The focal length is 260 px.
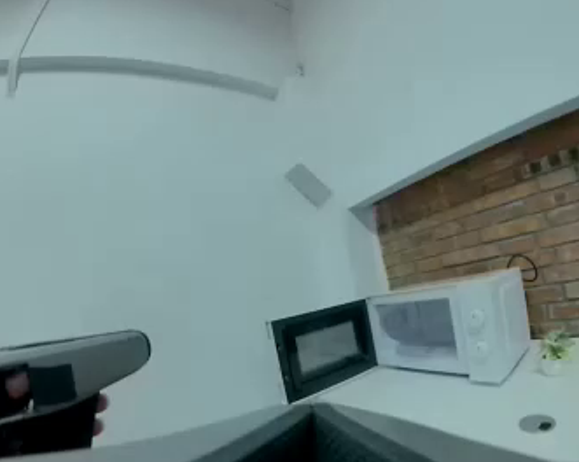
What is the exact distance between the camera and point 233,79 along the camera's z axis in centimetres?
127.7

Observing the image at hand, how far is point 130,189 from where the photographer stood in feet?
3.017

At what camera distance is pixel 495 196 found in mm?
770

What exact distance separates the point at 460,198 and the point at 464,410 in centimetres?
75.4

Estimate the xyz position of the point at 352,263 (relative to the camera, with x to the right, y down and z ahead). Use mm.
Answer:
(274, 137, 1117)

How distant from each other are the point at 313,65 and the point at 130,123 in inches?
38.59

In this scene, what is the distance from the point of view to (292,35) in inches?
61.69

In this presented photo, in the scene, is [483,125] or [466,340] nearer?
[466,340]

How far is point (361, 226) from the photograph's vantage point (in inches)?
47.83

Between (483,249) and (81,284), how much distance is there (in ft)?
4.532

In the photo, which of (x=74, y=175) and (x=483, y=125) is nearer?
(x=483, y=125)

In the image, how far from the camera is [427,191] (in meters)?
1.010

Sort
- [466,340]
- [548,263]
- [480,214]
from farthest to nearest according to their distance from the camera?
[480,214], [548,263], [466,340]

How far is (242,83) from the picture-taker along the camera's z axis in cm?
130.5

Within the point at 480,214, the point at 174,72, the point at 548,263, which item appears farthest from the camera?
the point at 174,72

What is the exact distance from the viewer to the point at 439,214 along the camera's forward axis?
0.963 metres

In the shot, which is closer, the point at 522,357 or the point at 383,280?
the point at 522,357

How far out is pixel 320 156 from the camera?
4.121ft

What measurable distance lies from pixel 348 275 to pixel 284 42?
1486 millimetres

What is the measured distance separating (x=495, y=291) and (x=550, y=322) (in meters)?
0.408

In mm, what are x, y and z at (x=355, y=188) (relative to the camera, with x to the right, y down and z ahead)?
(292, -195, 1155)

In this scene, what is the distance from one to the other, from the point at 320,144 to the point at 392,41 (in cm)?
55.6

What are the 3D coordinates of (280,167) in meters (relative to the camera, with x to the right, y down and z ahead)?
(-0.044, -0.312, 1.294)
